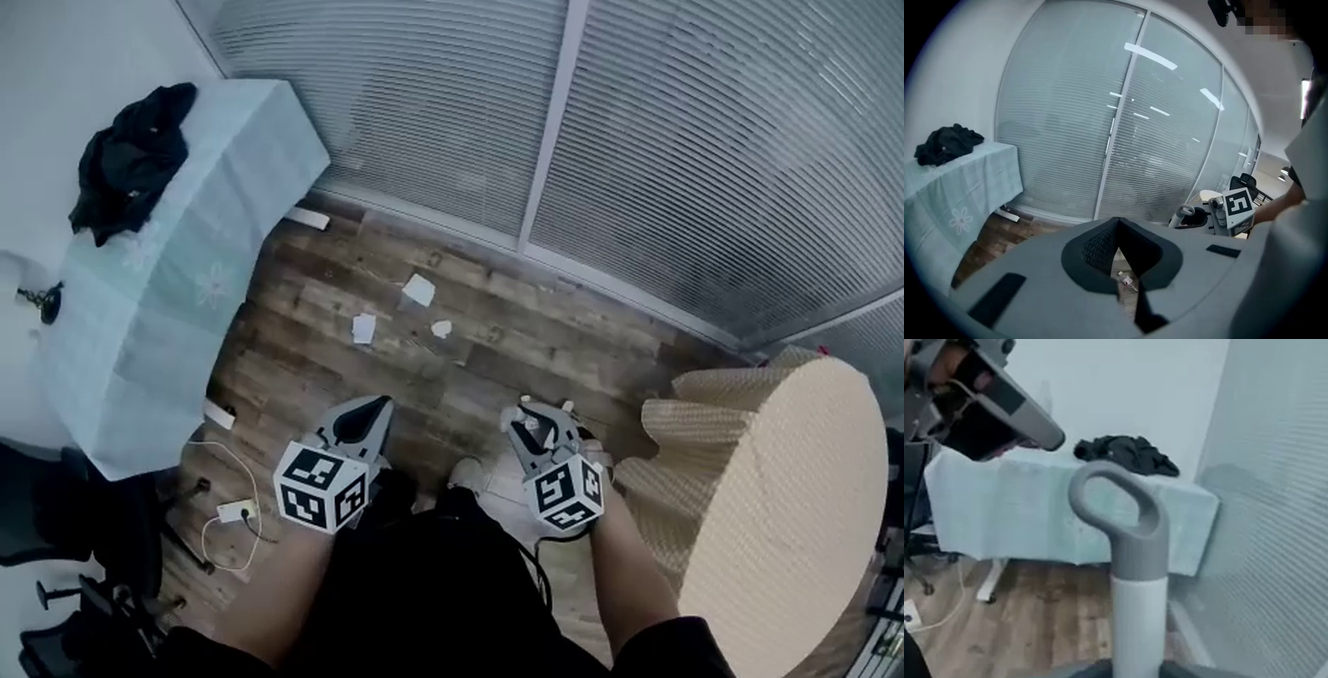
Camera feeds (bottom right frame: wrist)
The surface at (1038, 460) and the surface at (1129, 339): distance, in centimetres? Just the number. 96.7
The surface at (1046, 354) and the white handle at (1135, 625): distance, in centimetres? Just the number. 159.6
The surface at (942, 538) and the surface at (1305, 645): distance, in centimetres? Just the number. 146.2
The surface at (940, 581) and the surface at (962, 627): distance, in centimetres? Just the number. 42.1
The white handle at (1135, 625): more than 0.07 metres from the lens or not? Yes
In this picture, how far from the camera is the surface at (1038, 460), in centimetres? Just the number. 98.2
